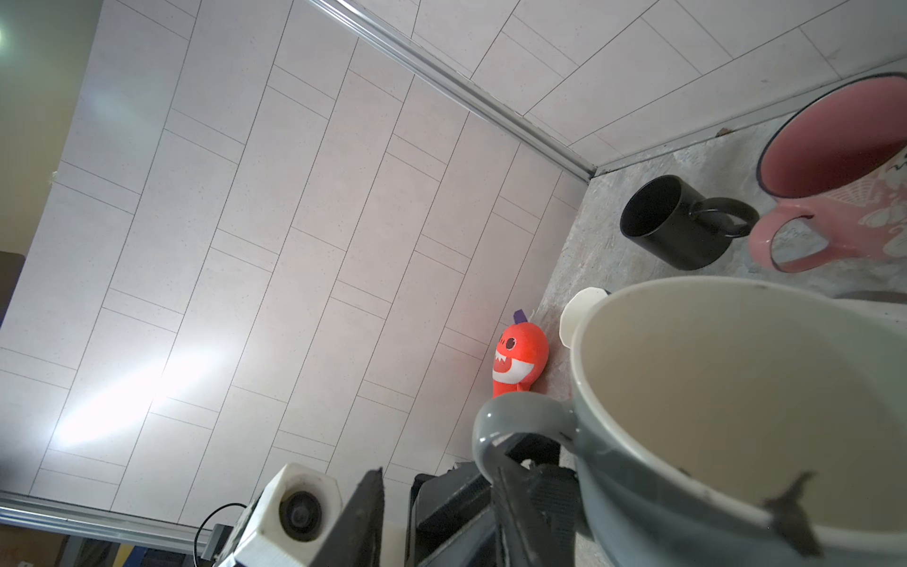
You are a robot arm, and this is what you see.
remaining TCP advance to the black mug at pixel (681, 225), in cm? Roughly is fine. Looks like 32 centimetres.
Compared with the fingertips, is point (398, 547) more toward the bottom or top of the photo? Point (398, 547) is nearer the bottom of the photo than the fingertips.
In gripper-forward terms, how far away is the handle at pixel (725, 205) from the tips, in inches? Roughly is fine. The handle at pixel (725, 205): 11 inches.
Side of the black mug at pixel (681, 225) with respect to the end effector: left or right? Right, I think.
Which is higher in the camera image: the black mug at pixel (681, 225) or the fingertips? In the camera image, the black mug at pixel (681, 225) appears higher than the fingertips.
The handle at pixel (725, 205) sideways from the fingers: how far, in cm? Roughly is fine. My estimate is 31 centimetres right.
